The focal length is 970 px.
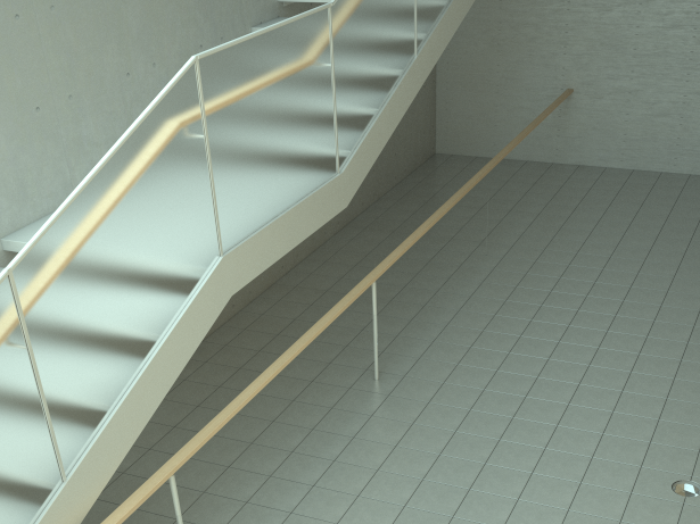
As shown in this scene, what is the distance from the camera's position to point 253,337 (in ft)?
27.3

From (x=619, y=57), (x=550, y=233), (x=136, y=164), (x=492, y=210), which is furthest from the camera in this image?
(x=619, y=57)

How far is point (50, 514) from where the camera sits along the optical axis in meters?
4.27

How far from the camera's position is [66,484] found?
4.36 metres

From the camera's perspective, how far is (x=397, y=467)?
6.37 metres

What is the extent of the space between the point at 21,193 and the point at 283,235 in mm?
1647

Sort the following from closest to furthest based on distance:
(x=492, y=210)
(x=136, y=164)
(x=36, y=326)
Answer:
1. (x=36, y=326)
2. (x=136, y=164)
3. (x=492, y=210)

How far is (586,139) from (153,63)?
20.9 feet

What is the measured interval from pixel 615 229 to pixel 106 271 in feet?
22.7

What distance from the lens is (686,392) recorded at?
23.4 ft

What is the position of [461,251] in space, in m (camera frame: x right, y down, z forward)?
(1.11, -0.08, 9.92)

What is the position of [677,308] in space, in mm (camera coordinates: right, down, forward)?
(2817, 405, 8480)

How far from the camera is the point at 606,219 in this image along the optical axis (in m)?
10.6

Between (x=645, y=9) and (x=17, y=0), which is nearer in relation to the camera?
(x=17, y=0)

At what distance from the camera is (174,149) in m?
5.01

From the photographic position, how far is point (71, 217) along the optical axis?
433cm

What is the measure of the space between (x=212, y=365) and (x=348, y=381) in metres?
1.16

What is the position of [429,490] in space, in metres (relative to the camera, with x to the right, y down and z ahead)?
(0.52, 1.45, 6.10)

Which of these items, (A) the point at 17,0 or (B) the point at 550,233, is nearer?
(A) the point at 17,0

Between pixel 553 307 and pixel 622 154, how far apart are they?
13.4 ft

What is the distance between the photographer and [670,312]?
8429 mm

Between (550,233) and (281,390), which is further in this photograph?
(550,233)

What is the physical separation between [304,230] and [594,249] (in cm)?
439
